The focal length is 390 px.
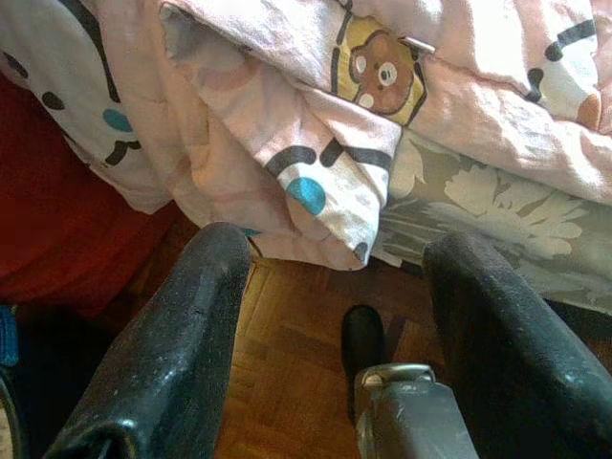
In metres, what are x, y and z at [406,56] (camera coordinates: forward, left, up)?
(0.208, -0.053, 0.093)

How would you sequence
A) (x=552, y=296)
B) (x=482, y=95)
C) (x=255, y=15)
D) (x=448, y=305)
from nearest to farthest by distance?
(x=448, y=305), (x=255, y=15), (x=482, y=95), (x=552, y=296)

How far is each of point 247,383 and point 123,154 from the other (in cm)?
47.8

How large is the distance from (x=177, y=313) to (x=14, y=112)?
37.4 cm

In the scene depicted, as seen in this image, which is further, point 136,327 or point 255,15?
point 255,15

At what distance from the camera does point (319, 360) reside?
0.655m

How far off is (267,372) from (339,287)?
0.631 feet

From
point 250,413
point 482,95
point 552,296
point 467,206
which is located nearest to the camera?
point 482,95

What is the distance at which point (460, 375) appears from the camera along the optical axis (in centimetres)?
8.2

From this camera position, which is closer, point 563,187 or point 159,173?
point 563,187

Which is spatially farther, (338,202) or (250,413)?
(250,413)

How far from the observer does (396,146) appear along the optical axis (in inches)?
9.47

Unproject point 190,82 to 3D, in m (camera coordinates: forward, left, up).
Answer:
(0.182, 0.056, 0.069)

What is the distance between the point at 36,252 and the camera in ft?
1.332

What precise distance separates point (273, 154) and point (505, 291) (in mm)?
160

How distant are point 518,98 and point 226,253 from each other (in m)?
0.202

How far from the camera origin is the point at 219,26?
0.509ft

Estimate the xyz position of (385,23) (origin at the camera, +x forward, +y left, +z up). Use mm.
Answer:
(196, -40, 105)

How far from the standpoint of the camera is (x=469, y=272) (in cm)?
7.8

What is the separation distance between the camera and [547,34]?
0.210 m

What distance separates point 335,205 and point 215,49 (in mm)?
104

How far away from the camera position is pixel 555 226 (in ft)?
0.823

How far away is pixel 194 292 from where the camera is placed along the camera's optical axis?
67mm
